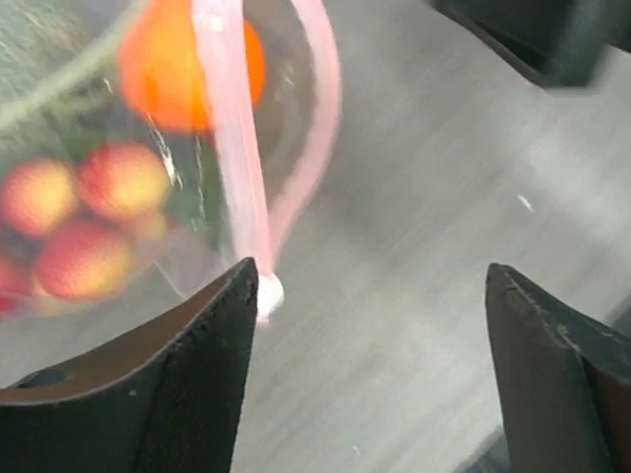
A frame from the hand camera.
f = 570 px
Operator: is the gripper right of the orange ball seen at 164,89
Format: JSON
Robot: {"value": true}
Operator: Along the approach axis only, how far from the fingertips to the orange ball seen at 164,89, in inches? Format: JSON
Robot: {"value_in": 5.4}
